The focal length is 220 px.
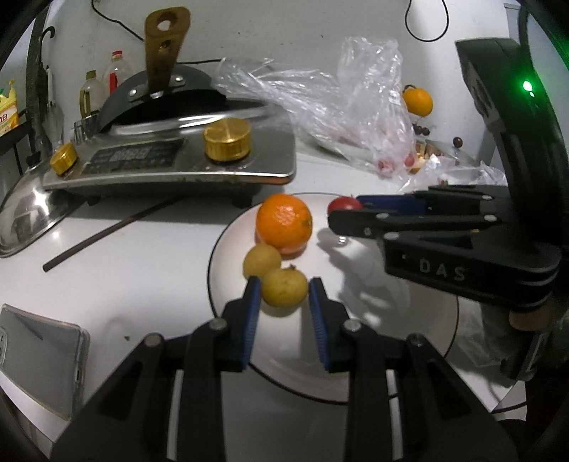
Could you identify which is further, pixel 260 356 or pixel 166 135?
pixel 166 135

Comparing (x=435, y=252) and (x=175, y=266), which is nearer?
(x=435, y=252)

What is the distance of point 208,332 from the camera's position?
0.07 metres

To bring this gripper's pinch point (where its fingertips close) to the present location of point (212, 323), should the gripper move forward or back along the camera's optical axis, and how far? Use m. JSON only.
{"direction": "back", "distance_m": 0.054}

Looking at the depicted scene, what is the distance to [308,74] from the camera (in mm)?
375

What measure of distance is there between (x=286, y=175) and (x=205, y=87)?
27.9 cm

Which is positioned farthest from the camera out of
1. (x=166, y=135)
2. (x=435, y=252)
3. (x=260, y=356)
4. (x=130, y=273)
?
(x=166, y=135)

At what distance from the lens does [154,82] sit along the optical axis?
17.5cm

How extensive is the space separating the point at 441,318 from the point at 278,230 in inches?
5.15

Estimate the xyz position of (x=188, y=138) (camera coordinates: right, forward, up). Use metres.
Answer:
(-0.093, 0.187, 0.090)

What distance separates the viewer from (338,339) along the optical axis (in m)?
0.07

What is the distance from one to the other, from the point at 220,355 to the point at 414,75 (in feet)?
2.72

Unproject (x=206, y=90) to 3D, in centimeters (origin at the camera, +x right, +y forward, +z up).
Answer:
(-13.0, 29.9, 23.7)

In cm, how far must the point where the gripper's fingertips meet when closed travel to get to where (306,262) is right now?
4.3

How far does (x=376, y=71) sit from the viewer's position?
0.854 feet

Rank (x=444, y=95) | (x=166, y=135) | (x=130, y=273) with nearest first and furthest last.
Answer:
1. (x=130, y=273)
2. (x=166, y=135)
3. (x=444, y=95)

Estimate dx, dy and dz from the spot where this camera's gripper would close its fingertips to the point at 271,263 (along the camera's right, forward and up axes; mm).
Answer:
(-7, 6, 13)

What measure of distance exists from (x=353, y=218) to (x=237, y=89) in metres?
0.32

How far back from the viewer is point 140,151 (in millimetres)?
170

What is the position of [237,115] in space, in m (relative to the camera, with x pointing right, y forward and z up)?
(-0.056, 0.235, 0.138)

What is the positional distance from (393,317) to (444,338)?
43 mm

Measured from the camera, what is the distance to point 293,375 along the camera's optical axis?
3.48 inches

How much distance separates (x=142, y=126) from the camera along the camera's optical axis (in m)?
0.20

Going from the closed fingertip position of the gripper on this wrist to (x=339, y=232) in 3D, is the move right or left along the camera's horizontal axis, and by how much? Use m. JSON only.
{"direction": "right", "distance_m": 0.038}

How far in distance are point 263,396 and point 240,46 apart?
0.68 metres

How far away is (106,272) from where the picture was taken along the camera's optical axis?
0.14 meters

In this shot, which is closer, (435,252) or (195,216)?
(435,252)
